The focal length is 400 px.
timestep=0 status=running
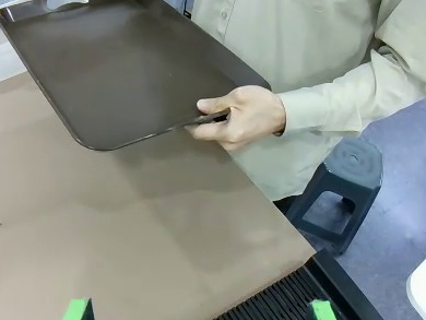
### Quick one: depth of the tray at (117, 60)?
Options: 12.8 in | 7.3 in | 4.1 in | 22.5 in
22.5 in

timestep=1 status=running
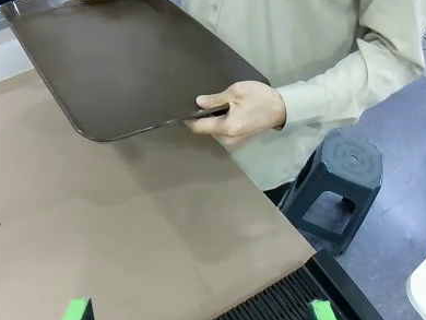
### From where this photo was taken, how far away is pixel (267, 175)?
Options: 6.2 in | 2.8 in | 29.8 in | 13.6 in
29.8 in

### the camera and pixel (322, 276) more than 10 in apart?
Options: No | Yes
Yes

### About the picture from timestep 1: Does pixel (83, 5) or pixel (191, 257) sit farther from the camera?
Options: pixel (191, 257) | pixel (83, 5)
pixel (83, 5)

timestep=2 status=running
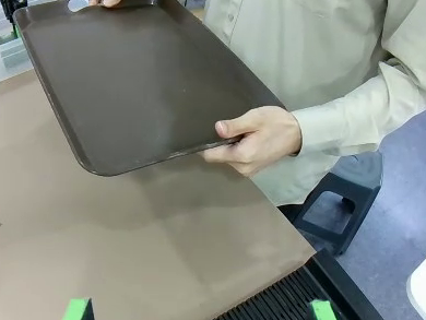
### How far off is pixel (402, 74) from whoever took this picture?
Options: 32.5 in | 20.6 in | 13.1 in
20.6 in

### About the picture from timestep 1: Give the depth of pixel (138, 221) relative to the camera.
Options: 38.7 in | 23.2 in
23.2 in

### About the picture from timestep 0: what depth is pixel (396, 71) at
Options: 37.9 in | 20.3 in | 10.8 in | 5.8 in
20.3 in

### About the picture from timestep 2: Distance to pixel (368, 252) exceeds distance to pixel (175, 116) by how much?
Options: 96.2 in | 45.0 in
45.0 in

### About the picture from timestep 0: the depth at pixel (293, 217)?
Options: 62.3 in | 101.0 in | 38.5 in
62.3 in

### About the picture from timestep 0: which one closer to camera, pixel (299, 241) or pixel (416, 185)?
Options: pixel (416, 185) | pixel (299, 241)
pixel (299, 241)

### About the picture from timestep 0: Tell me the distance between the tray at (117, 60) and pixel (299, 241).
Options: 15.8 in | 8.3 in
15.8 in

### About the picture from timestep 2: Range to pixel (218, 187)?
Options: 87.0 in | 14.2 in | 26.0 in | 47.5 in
26.0 in

